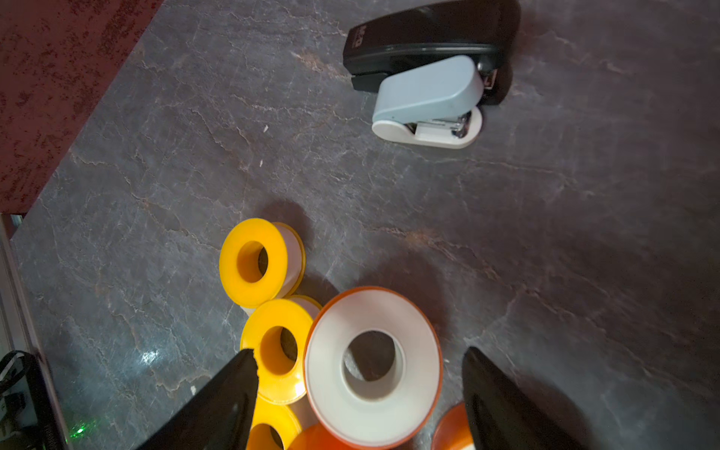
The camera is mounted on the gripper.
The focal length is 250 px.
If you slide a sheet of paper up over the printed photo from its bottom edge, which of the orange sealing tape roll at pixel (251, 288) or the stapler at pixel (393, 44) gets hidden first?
the orange sealing tape roll

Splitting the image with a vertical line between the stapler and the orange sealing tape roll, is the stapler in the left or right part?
right

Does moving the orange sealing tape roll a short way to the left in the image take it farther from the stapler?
yes

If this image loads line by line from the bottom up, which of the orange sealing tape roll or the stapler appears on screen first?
the orange sealing tape roll

